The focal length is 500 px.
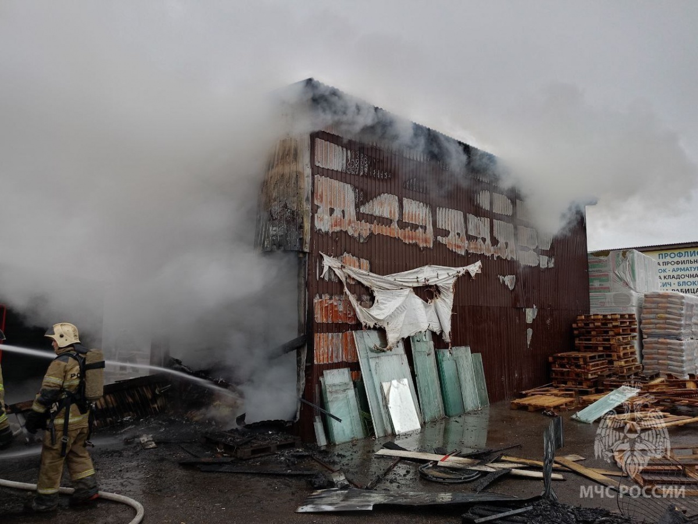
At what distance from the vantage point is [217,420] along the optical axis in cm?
848

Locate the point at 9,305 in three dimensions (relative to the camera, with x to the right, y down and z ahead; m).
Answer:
(-5.05, 0.65, 7.48)

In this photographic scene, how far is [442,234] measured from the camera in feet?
33.8

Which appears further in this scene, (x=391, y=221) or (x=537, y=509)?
(x=391, y=221)

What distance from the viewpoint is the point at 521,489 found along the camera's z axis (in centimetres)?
538

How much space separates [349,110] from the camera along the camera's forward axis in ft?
27.2

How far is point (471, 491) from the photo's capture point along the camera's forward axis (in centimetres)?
527

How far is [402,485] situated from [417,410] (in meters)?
3.18

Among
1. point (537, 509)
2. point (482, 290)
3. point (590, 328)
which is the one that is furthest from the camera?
point (590, 328)

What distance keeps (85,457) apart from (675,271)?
22906 mm

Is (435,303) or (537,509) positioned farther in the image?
(435,303)

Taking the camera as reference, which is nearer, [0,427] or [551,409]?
[0,427]

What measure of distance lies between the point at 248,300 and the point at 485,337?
17.7 ft

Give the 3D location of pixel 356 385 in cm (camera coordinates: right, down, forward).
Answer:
(13, 200, 820)

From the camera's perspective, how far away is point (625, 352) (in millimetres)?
13031

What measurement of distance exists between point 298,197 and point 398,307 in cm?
264

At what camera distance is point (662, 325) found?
1356cm

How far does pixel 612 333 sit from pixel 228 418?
1021 cm

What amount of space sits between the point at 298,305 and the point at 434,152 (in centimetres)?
452

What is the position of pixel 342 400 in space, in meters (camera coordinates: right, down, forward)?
(-0.10, 2.16, 7.84)

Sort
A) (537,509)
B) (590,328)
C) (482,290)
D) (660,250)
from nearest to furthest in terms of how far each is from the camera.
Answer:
(537,509)
(482,290)
(590,328)
(660,250)

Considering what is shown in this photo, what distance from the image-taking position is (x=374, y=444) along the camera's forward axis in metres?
7.50

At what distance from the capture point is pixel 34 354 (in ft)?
28.5
